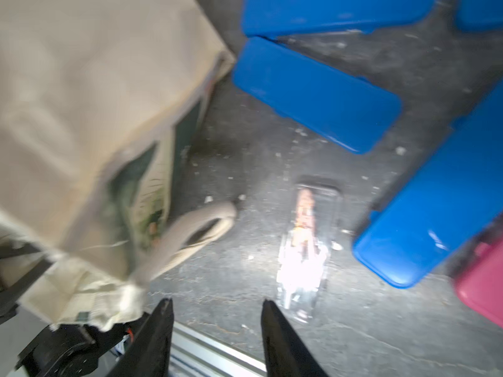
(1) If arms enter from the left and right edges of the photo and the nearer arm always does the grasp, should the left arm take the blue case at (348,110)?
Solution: No.
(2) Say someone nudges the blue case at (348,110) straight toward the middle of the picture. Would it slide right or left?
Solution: Left.
